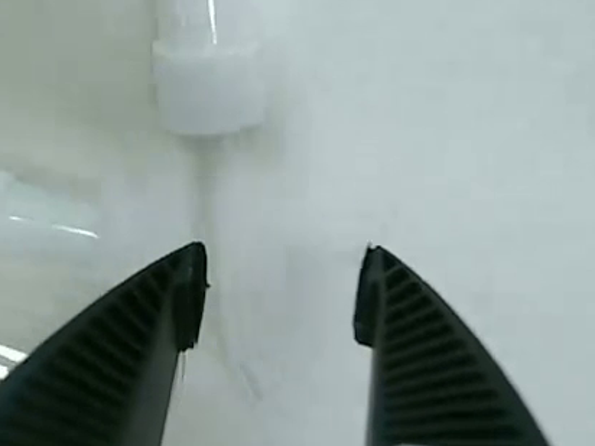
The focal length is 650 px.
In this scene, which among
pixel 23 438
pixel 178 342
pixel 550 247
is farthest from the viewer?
pixel 550 247

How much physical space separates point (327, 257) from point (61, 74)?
78 mm

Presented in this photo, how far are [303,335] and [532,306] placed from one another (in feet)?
0.19

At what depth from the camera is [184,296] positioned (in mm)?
125

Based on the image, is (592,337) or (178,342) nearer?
(178,342)

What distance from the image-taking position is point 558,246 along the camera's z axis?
0.16 metres

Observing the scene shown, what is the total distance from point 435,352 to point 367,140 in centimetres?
6.0

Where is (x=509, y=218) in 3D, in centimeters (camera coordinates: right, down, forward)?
(5.0, -0.1, 16.0)

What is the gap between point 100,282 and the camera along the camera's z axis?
6.72 inches

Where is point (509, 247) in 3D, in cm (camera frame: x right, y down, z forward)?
(5.1, 0.6, 16.4)

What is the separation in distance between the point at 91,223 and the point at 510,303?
10.8 cm

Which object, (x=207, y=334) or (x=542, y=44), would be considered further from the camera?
(x=207, y=334)

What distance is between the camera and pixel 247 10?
0.14 metres

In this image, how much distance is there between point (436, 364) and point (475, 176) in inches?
2.53

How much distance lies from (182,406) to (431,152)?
0.348 ft

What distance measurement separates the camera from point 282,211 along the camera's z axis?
16.0 cm

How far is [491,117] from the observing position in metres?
0.15

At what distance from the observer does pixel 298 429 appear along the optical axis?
0.648 feet

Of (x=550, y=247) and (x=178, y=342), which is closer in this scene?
(x=178, y=342)

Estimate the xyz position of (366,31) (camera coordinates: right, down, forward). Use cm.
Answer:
(1.5, -4.1, 13.8)

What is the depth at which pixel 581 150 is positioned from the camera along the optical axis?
5.95 inches

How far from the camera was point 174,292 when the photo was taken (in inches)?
4.84

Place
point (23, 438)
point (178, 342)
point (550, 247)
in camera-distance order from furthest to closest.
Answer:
point (550, 247) → point (178, 342) → point (23, 438)
